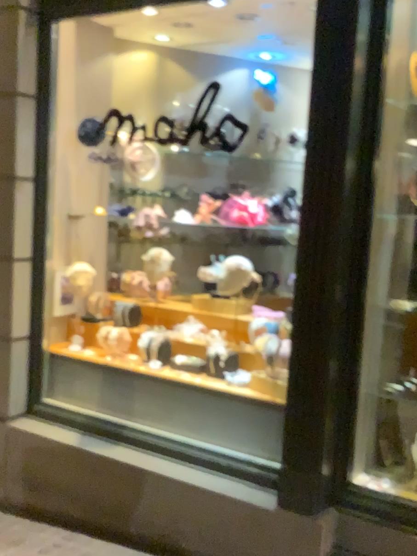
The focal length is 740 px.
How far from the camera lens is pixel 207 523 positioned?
360 cm

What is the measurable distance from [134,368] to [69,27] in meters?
2.12

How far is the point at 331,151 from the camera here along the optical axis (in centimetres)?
325

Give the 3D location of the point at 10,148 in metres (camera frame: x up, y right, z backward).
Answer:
(0.75, -1.15, -4.25)

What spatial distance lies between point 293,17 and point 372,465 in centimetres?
244

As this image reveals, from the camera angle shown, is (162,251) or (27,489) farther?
(162,251)

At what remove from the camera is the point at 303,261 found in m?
3.30

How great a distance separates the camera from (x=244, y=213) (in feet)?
13.3

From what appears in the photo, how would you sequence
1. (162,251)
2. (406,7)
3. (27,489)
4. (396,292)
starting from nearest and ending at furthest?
(406,7) → (396,292) → (27,489) → (162,251)

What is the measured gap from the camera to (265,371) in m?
3.95

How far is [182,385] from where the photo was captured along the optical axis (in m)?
4.09

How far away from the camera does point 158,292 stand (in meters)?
4.72

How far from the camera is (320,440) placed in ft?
11.2

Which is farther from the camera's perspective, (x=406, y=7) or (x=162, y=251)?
(x=162, y=251)

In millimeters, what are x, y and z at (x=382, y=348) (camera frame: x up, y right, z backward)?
(-349, 864, -3758)

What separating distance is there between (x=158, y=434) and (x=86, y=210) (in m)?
1.56

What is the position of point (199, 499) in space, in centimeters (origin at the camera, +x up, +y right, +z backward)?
(-108, -4, -362)

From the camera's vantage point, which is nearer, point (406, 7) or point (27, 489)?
point (406, 7)

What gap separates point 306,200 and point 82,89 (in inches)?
79.2

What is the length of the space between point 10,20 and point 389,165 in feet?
7.51

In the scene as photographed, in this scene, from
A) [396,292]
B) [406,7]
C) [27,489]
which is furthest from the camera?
[27,489]

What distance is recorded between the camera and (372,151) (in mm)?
3400

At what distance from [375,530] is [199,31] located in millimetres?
2877
